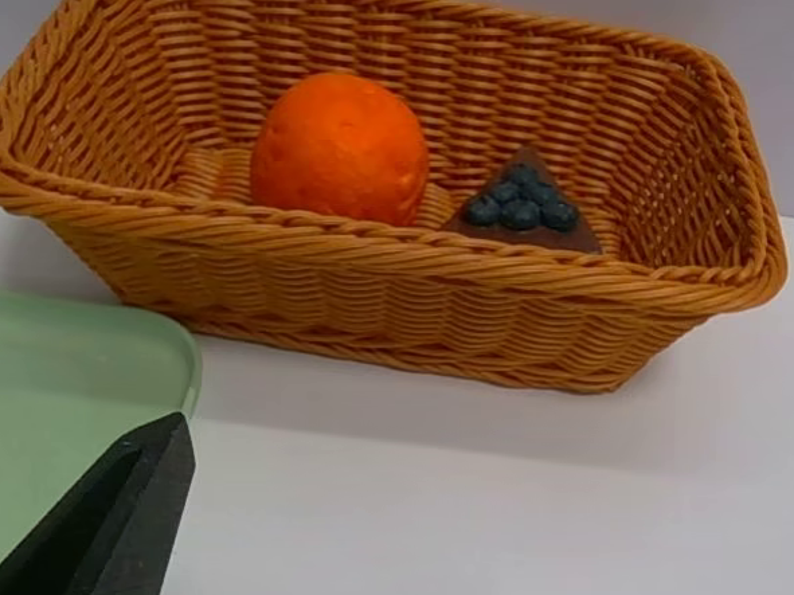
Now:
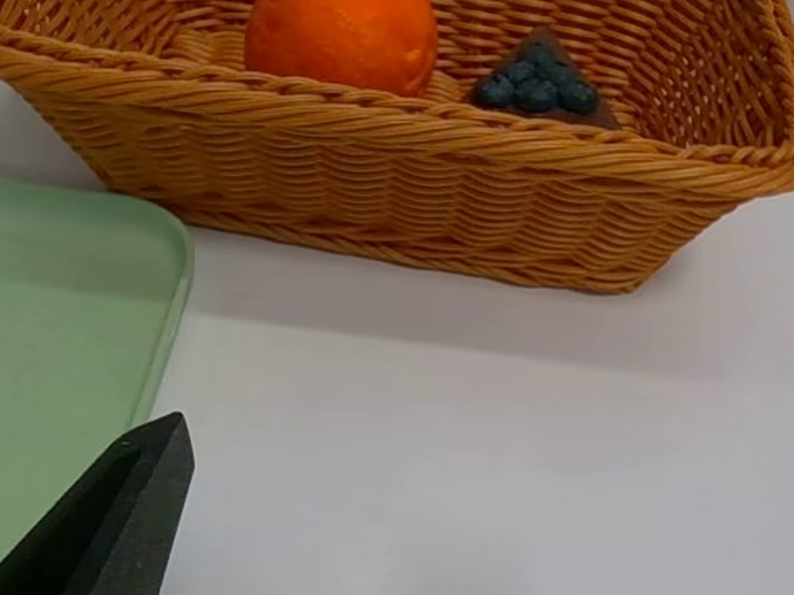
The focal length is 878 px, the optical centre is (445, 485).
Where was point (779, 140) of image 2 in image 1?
[745, 258]
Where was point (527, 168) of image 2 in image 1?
[512, 288]
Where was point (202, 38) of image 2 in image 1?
[210, 155]
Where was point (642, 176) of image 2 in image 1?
[618, 296]
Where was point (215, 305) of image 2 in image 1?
[220, 410]
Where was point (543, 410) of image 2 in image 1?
[531, 507]
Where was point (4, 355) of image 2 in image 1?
[23, 462]
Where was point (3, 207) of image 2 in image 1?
[23, 320]
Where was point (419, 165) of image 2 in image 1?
[412, 285]
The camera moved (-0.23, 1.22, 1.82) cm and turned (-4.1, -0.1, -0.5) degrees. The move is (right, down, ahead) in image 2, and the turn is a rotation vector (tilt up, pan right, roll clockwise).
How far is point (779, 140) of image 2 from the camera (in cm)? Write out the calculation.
Same point in image 1: (745, 258)
Lens distortion: small
With the camera's turn undone = (745, 258) rotated by (4.1, 0.1, 0.5) degrees = (755, 192)
Shift in y = 192 - 140 = 52 px
Pixels from centre = 192 - 485 = -293 px
Depth = (focal length × move down - pixels from centre × move ahead) / shift = (878 × 1.22 - (-293) × 1.82) / 52 = (1071.16 - (-533.26)) / 52 = 1604.42 / 52 = 30.9 cm
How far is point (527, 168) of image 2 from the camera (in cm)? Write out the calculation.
Same point in image 1: (512, 288)
Lens distortion: small
With the camera's turn undone = (512, 288) rotated by (4.1, 0.1, 0.5) degrees = (517, 221)
Shift in y = 221 - 168 = 53 px
Pixels from centre = 221 - 485 = -264 px
Depth = (focal length × move down - pixels from centre × move ahead) / shift = (878 × 1.22 - (-264) × 1.82) / 53 = (1071.16 - (-480.48)) / 53 = 1551.64 / 53 = 29.3 cm
